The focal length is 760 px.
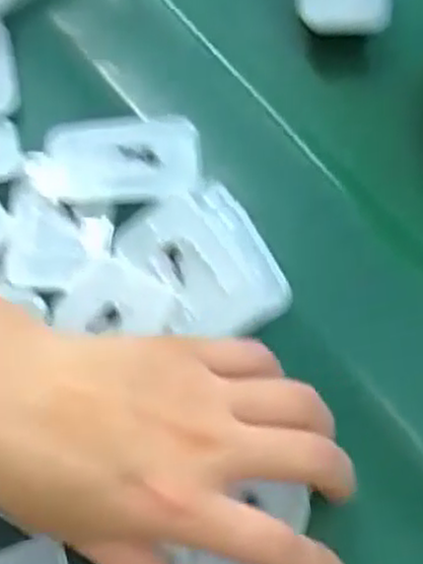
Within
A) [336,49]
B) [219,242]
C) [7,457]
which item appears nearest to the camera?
[7,457]

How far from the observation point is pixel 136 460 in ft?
0.766

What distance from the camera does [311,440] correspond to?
0.830ft

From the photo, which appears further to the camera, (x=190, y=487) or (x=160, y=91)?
(x=160, y=91)

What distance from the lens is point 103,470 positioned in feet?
0.758

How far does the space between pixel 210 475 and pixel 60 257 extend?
0.148 meters

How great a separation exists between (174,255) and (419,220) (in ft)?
0.422

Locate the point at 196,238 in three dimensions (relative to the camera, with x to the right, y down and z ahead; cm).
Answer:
(-0.6, -1.9, 34.1)

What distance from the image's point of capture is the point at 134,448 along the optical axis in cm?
23.5

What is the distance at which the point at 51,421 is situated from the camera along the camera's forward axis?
0.760 feet

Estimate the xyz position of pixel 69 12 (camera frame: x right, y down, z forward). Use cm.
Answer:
(-7.1, -13.5, 40.7)

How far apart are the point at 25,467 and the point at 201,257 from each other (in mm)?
136

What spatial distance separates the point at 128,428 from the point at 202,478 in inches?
1.11

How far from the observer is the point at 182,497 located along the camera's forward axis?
0.232 meters

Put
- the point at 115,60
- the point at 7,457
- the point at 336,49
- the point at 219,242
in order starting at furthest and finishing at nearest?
1. the point at 115,60
2. the point at 336,49
3. the point at 219,242
4. the point at 7,457

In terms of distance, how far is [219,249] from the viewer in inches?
13.32

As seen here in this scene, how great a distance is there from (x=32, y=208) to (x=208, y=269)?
3.45 inches

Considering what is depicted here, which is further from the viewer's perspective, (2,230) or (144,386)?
(2,230)

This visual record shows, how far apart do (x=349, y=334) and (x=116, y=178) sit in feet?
0.433

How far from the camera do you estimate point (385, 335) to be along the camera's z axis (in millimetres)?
358

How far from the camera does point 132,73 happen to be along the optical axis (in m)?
0.422

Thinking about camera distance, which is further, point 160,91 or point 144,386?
point 160,91

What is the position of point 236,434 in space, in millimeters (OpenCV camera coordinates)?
(8, 51, 248)
